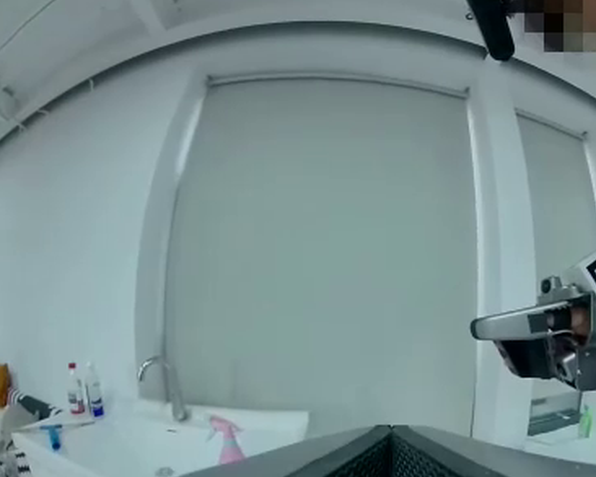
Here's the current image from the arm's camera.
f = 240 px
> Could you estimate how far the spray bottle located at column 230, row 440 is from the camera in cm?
45.5 centimetres.
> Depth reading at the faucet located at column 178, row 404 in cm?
80.8 centimetres.
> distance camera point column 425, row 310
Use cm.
95.8 centimetres.
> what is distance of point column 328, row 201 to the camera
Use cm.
119.9 centimetres.
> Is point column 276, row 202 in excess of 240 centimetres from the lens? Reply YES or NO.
NO.
